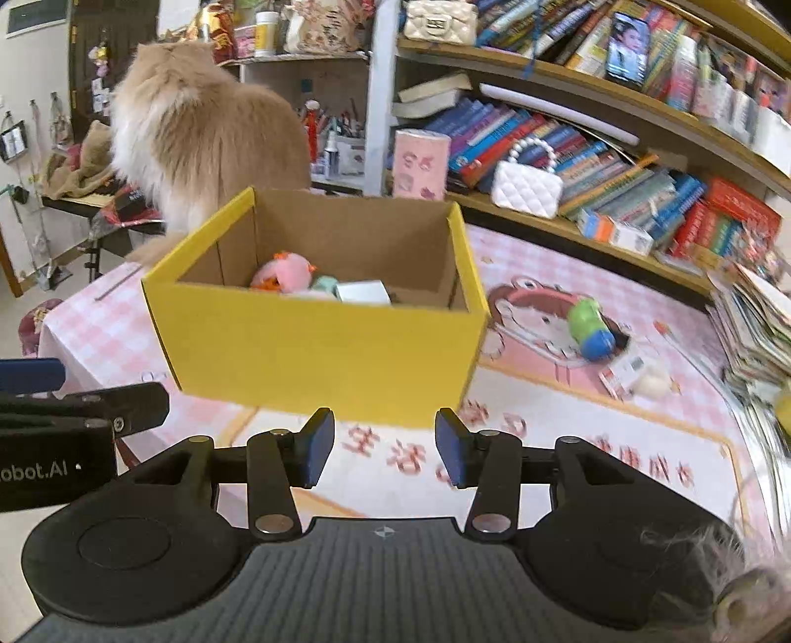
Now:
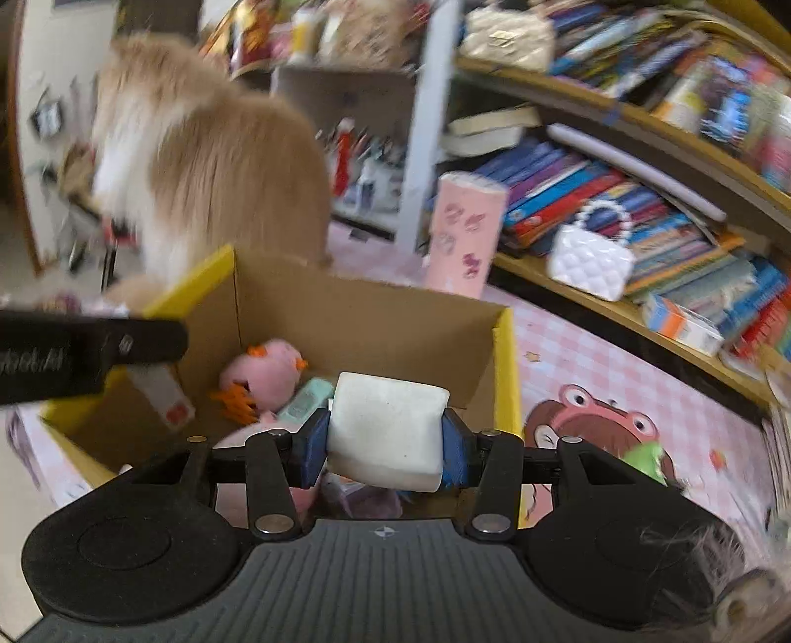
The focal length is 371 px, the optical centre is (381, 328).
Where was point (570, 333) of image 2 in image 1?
[517, 245]
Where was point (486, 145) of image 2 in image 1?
[430, 107]
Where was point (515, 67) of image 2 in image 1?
[448, 43]
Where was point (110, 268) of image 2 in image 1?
[96, 267]
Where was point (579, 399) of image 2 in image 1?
[529, 285]
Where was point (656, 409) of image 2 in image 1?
[599, 293]
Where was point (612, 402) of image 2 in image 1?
[557, 286]
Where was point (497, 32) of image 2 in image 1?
[432, 16]
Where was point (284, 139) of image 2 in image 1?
[276, 113]
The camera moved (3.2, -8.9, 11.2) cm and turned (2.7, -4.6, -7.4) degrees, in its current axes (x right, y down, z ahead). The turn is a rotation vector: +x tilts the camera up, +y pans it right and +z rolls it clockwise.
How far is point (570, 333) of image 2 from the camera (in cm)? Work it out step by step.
Match in image 1: (517, 245)
Lens distortion: too large to triangulate
Depth by eye ~ 48.7 cm
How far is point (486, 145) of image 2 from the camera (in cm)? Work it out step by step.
Match in image 1: (430, 107)
Lens distortion: too large to triangulate
Depth by eye ~ 51.3 cm
